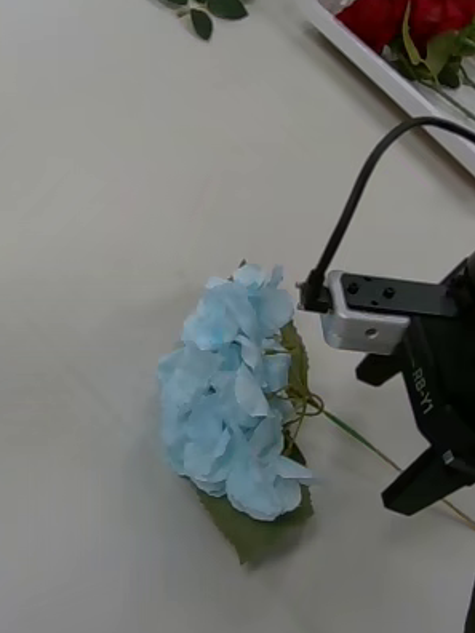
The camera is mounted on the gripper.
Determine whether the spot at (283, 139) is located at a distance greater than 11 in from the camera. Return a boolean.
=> true
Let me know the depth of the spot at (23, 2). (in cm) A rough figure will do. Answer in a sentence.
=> The spot at (23, 2) lies at roughly 58 cm from the camera.
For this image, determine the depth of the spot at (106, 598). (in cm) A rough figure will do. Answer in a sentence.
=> The spot at (106, 598) lies at roughly 35 cm from the camera.
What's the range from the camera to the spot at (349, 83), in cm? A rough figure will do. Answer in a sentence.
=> From the lens, the spot at (349, 83) is about 73 cm away.
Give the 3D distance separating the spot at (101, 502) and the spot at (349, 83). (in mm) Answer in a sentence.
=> Taking depth into account, the spot at (101, 502) and the spot at (349, 83) are 562 mm apart.
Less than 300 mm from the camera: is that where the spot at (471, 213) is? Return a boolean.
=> false
